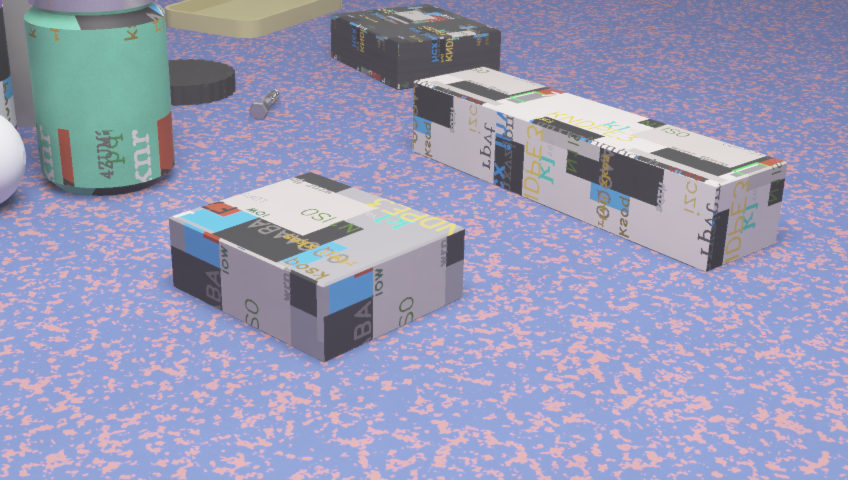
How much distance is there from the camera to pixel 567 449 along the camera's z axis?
0.349 meters

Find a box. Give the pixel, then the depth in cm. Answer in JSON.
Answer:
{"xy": [317, 262], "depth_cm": 39.8}

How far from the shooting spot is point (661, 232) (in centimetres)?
47.8

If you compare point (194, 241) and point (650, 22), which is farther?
point (650, 22)

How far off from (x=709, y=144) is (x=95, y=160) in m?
0.263

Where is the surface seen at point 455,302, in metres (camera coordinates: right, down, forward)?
(0.012, 0.023, 0.438)

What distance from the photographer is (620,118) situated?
1.731 feet

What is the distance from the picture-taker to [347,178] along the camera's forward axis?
0.557 m

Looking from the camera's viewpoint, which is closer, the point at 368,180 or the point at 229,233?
the point at 229,233

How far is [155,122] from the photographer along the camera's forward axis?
526 millimetres

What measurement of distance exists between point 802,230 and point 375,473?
256mm

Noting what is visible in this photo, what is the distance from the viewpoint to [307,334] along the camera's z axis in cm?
39.5

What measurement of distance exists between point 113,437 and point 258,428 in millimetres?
42

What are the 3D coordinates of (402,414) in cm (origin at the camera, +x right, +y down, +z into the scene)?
(-0.7, 5.4, 36.5)

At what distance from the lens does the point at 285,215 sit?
0.436 meters

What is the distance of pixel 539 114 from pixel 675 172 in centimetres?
8.6

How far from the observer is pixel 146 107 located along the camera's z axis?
0.520m

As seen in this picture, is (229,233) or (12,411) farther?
(229,233)
